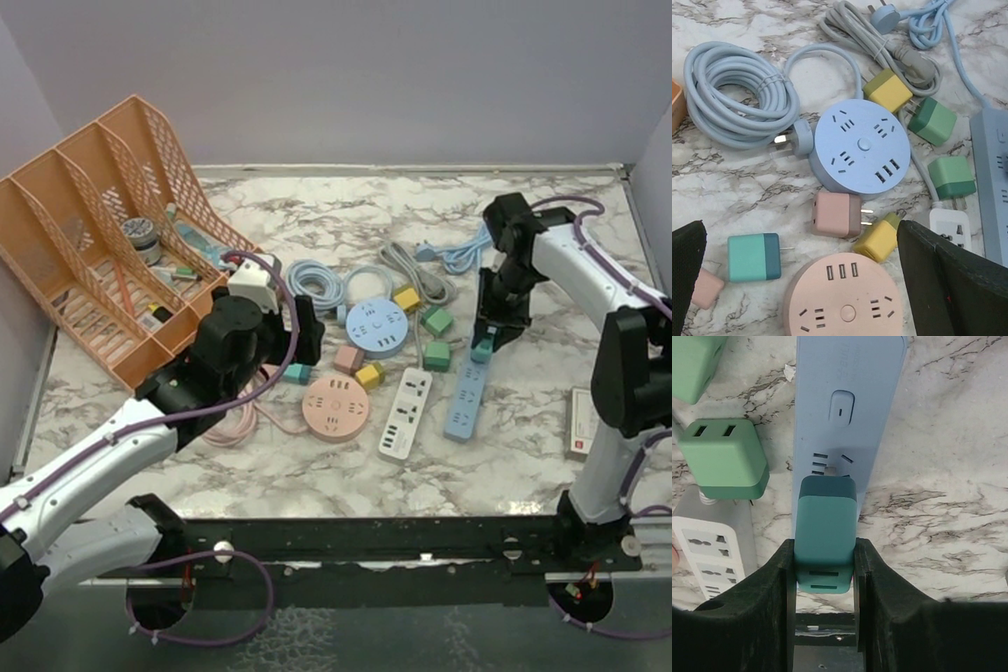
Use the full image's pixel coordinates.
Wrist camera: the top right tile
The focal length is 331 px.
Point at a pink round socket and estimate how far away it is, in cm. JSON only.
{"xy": [844, 308], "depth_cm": 29.4}
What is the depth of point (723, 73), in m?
0.322
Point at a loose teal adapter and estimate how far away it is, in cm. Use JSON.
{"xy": [754, 256], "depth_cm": 28.8}
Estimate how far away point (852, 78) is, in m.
0.404
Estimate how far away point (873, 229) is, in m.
0.318
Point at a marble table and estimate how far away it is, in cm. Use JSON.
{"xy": [743, 190], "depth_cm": 32.9}
